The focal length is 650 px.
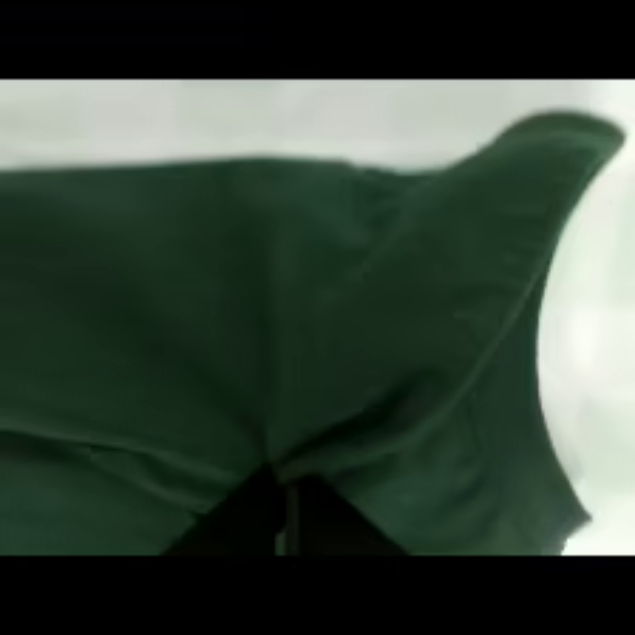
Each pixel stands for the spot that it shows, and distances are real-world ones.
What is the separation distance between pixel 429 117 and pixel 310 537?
0.506ft

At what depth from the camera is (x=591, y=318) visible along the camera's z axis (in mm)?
239

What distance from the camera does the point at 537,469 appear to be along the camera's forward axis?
0.266 metres

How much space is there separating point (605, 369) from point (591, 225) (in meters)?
0.056

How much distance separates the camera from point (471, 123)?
0.735ft

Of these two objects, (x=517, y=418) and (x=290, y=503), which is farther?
(x=517, y=418)

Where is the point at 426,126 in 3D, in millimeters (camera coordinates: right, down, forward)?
(53, -79, 228)

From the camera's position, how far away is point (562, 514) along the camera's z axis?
0.272 metres

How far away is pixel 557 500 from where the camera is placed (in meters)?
0.270

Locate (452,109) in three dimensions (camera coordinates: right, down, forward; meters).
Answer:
(0.061, -0.084, 0.223)

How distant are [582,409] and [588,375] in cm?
1.5

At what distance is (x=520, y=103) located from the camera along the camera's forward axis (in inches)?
8.58

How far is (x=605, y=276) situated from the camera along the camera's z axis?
0.761 ft

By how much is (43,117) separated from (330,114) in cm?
11.6

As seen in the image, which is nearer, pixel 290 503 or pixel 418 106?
pixel 290 503

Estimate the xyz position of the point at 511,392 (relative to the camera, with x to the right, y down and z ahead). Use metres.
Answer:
(0.093, 0.016, 0.257)

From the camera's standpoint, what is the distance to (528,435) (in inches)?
10.30

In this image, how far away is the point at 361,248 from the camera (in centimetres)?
24.9

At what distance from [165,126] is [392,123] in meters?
0.086

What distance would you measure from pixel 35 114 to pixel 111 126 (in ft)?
0.109
